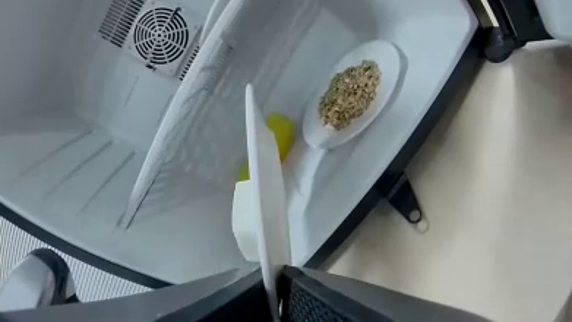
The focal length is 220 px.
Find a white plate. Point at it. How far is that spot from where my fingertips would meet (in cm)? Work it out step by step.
Where the fingertips would meet: at (263, 265), depth ≈ 10.7 cm
White plate: at (384, 53), depth ≈ 21.9 cm
Ahead = object depth - fingertip depth = 21.9 - 10.7 = 11.2 cm
Right of the fingertips ≈ 12.6 cm
Down from the fingertips ≈ -17.4 cm
Distance = sqrt(ahead^2 + right^2 + down^2) = sqrt(11.2^2 + 12.6^2 + (-17.4)^2) = 24.2 cm
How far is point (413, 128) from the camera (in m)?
0.175
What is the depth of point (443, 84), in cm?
16.3
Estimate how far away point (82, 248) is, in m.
0.160
